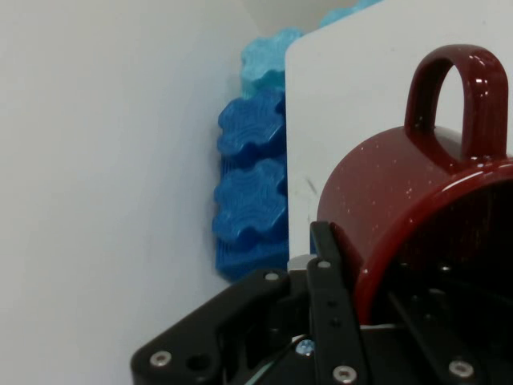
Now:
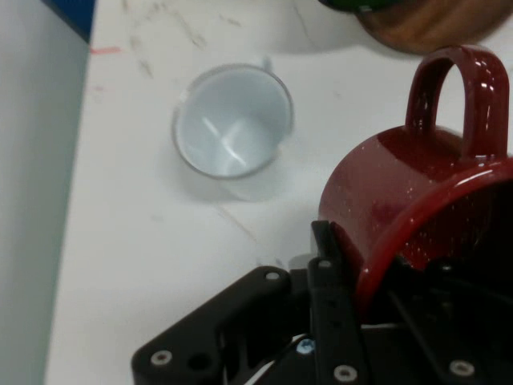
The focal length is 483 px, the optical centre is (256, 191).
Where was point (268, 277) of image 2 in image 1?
on the gripper
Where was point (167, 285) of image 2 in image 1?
out of view
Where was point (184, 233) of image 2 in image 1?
out of view
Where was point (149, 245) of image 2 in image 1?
out of view
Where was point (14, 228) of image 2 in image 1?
out of view
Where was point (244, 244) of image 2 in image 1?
out of view
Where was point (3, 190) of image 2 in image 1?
out of view
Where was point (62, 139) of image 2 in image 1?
out of view
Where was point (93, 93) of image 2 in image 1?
out of view
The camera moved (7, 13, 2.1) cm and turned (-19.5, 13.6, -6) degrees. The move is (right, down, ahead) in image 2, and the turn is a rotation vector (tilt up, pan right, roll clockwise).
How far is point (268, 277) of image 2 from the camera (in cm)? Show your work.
In image 1: it moves with the camera, so can't triangulate
Estimated depth ≈ 14.3 cm
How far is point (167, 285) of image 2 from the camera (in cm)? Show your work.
In image 1: out of view, so can't triangulate
Estimated depth ≈ 40.8 cm
